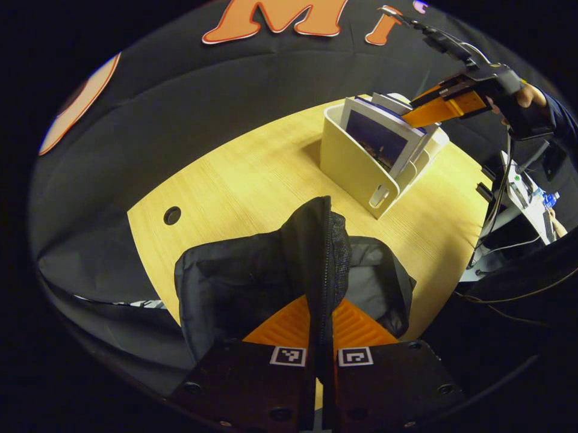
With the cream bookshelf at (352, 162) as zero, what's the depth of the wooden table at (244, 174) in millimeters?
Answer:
139 mm
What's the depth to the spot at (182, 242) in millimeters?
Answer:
436 mm
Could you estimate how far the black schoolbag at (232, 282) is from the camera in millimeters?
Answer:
334 mm
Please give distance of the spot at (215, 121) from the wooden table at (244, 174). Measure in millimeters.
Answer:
202 mm
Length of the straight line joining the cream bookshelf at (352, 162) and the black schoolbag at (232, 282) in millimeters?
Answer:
370 mm
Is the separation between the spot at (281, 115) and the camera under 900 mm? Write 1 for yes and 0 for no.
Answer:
1
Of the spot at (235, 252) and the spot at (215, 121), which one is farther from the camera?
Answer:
the spot at (215, 121)
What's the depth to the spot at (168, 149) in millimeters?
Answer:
433 mm
